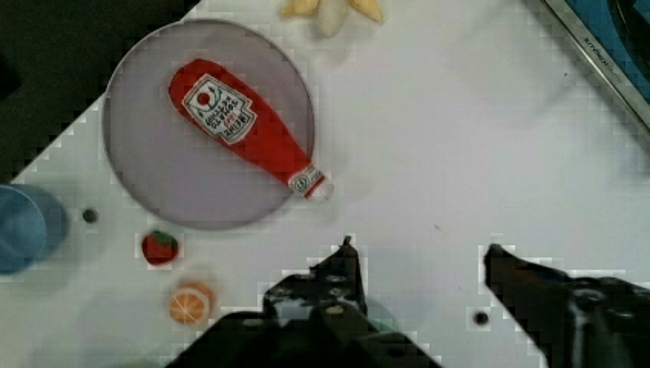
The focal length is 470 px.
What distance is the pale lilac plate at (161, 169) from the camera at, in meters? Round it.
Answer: About 0.57 meters.
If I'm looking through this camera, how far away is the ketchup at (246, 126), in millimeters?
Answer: It's about 523 millimeters away.
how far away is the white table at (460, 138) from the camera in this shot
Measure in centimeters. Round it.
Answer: Approximately 58 centimeters.
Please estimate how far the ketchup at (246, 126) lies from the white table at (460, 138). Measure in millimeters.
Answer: That's roughly 261 millimeters.
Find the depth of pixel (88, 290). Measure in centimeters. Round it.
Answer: Depth: 57 centimeters.
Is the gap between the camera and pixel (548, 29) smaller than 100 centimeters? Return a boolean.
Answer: True
